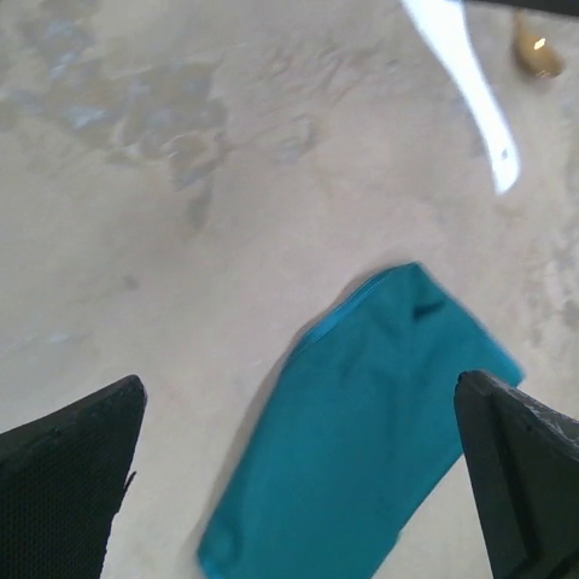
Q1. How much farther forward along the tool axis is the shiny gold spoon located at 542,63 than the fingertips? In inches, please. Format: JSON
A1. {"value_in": 14.8}

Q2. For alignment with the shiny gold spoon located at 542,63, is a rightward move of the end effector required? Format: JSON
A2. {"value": true}

